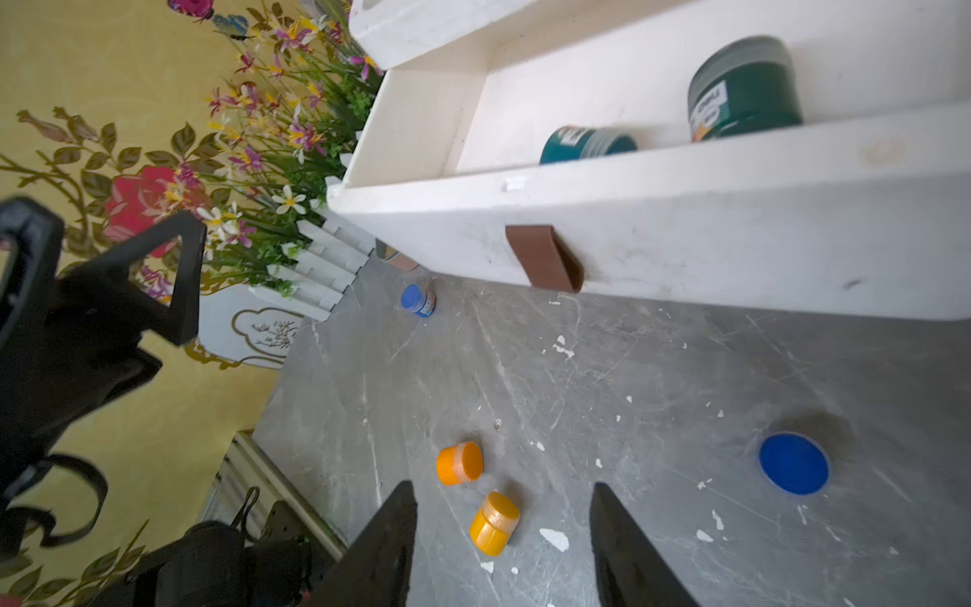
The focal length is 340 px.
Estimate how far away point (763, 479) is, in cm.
22.8
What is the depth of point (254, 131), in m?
0.500
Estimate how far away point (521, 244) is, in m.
0.138
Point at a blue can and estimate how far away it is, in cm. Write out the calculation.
Pixel: (792, 463)
Edge pixels: (779, 487), (808, 440)
Size in the image = √((808 − 779)² + (487 − 440)²) = 55 px
True size ≈ 3.1 cm
Distance from the camera = focal length × true size / size in the image = 340 × 3.1 / 55 = 19.2 cm
